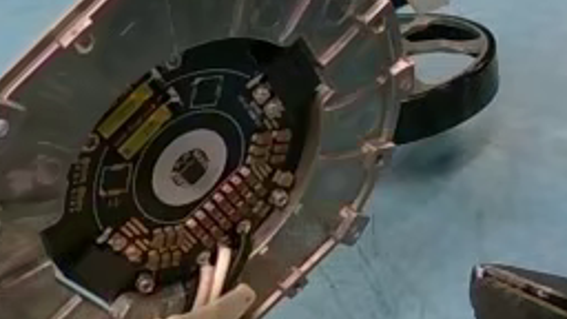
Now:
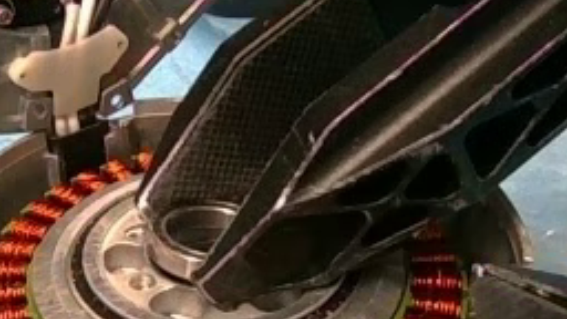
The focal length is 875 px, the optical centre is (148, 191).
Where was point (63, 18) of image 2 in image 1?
[198, 278]
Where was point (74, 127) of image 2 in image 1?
out of view
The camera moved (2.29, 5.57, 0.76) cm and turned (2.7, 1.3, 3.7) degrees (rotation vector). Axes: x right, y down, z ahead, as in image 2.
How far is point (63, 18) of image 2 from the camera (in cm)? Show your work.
Same point in image 1: (198, 278)
Lens distortion: small
With the camera's turn undone = (198, 278) rotated by (-2.7, -1.3, -3.7) degrees = (185, 317)
Shift in y = 317 − 18 = 299 px
Pixels from centre = 317 − 191 = 126 px
Depth = (focal length × move down − pixels from centre × move ahead) / shift = (875 × 5.57 − 126 × 0.76) / 299 = (4873.75 − 95.76) / 299 = 4777.99 / 299 = 16.0 cm
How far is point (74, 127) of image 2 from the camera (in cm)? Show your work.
Same point in image 1: out of view, so can't triangulate
Depth by eye ≈ 16.5 cm
